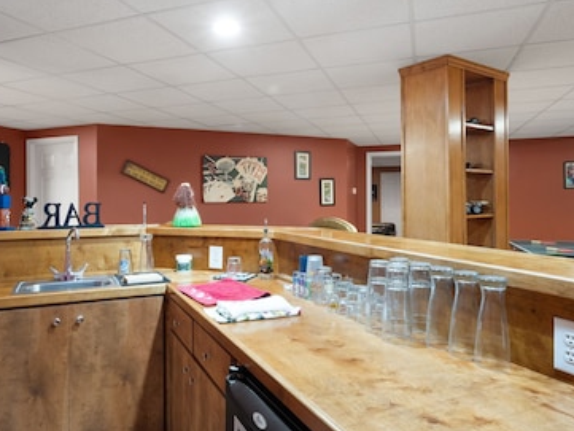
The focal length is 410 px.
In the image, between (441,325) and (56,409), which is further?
(56,409)

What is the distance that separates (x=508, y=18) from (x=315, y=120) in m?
3.07

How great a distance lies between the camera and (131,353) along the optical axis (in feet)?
6.68

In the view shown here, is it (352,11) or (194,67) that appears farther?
(194,67)

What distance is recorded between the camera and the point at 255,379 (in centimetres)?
115

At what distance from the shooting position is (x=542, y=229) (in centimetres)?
689

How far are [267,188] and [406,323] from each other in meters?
5.22

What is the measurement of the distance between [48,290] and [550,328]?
2.21m

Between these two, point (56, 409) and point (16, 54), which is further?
point (16, 54)

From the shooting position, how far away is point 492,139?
349 cm

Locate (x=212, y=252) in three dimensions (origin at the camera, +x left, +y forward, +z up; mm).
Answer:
(481, 2564, -228)

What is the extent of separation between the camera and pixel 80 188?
529cm

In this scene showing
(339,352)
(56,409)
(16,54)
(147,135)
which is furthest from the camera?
(147,135)

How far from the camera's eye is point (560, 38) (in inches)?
108

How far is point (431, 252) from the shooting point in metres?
1.50

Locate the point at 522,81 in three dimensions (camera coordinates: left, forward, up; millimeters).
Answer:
(-2048, 3739, 1179)

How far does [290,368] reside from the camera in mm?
1051

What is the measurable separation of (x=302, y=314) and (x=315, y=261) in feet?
1.20

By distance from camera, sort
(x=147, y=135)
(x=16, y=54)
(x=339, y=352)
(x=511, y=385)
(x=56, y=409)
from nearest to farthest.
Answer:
(x=511, y=385) < (x=339, y=352) < (x=56, y=409) < (x=16, y=54) < (x=147, y=135)

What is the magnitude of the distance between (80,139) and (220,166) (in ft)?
6.34

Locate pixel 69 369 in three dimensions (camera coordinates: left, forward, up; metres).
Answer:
(1.05, 1.91, -0.74)

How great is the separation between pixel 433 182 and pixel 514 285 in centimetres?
221

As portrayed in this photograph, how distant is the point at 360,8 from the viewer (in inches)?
87.5
